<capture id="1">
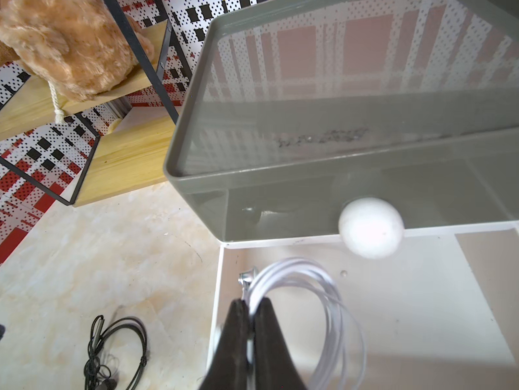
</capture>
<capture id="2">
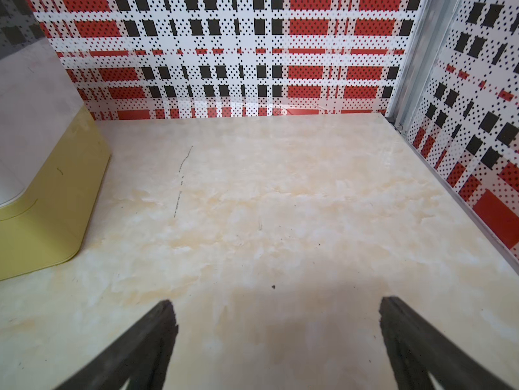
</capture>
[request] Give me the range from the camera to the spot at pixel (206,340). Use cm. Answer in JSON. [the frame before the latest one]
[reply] {"answer_cm": 26.3}
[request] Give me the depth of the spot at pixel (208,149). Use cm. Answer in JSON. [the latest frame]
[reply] {"answer_cm": 36.3}
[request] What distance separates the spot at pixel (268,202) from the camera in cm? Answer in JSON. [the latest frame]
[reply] {"answer_cm": 27.2}
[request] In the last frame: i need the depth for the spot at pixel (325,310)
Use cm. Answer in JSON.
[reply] {"answer_cm": 18.1}
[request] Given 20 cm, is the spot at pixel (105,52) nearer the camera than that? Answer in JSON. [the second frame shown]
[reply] {"answer": false}
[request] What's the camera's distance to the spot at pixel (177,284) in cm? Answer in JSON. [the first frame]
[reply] {"answer_cm": 30.7}
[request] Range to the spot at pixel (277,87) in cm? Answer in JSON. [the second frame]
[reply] {"answer_cm": 44.2}
